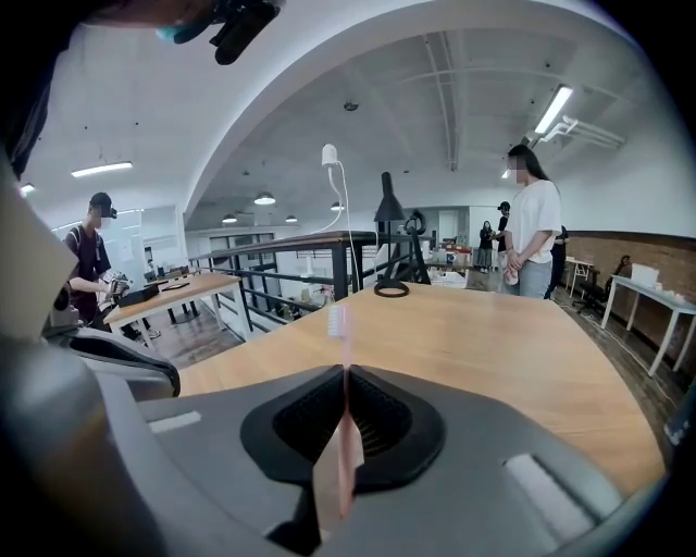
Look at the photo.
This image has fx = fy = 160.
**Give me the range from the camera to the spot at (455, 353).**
Roughly 27.5 centimetres from the viewpoint.

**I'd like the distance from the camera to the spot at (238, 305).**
113.6 centimetres from the camera.

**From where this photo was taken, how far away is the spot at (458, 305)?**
That's 48.0 centimetres.

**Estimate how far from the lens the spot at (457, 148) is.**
Somewhere near 286.3 centimetres.

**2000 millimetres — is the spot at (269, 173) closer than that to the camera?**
No

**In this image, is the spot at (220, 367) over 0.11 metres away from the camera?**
Yes

